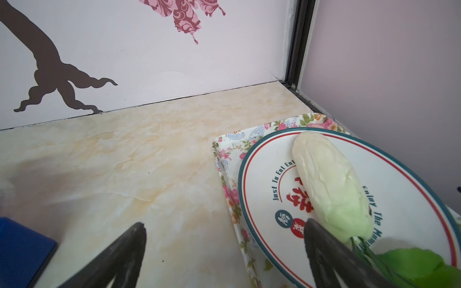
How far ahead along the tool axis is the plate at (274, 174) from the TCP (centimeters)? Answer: 11.6 cm
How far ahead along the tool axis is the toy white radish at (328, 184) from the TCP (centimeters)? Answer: 6.8 cm
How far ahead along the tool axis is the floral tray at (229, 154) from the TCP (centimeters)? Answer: 16.8 cm
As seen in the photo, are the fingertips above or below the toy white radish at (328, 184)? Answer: below
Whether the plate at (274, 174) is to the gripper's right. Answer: yes
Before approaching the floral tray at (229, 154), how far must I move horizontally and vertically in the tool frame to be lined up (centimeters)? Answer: 0.5 cm to the right and 5.5 cm down
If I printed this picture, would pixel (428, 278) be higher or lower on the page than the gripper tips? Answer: lower
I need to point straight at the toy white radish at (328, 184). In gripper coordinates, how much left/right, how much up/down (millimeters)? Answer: 106 mm to the right and 26 mm down
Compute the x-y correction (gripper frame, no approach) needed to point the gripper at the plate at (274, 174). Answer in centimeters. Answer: 6.6 cm to the right and 5.1 cm down
